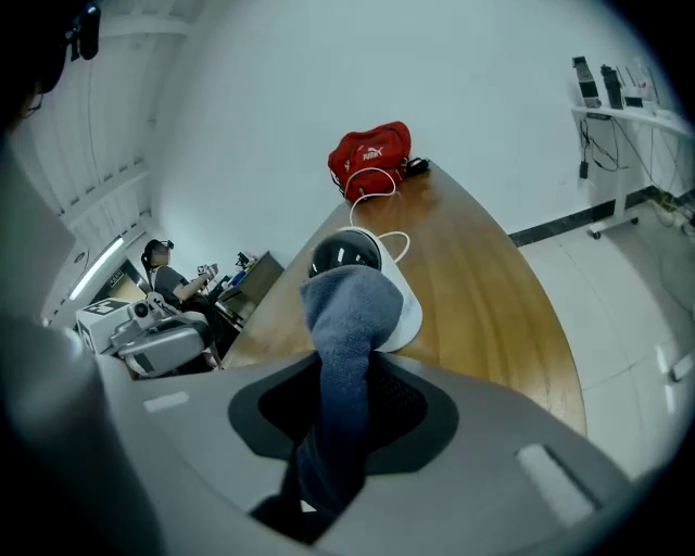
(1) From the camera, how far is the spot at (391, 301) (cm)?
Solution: About 10.0 cm
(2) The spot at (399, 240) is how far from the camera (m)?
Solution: About 0.285 m
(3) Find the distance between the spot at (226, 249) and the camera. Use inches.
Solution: About 68.8 in
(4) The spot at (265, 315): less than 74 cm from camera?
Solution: Yep
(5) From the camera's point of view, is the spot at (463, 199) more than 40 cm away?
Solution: Nope
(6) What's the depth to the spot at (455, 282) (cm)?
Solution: About 15.6 cm
